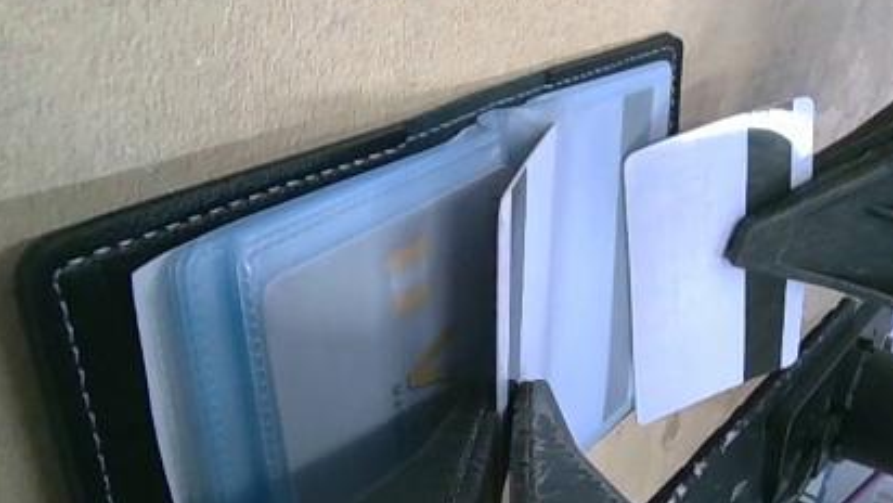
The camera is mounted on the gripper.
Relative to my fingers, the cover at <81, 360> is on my left.
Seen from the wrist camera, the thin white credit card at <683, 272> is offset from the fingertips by 1.6 inches to the right.
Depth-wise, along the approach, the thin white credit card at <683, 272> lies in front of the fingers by 2.4 inches.
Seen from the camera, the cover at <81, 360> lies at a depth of 3.7 inches.
